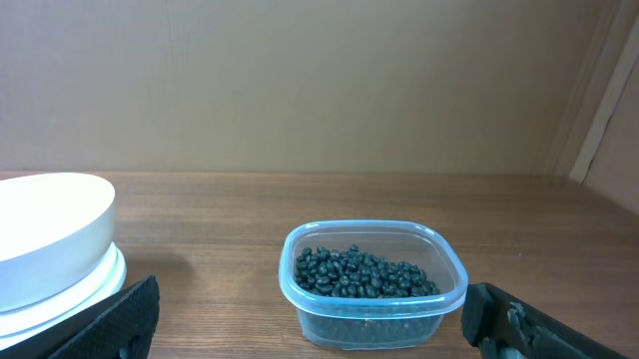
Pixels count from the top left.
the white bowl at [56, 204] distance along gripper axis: 9.6 in
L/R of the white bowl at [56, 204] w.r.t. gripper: Left
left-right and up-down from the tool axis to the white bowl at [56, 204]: Left by 11.7 in; down by 4.2 in
